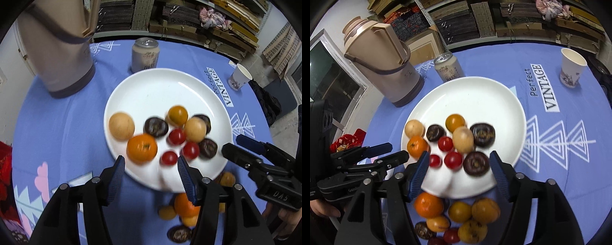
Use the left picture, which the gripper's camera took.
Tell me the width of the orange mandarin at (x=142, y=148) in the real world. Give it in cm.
4.8 cm
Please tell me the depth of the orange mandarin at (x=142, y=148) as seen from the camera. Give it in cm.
16.0 cm
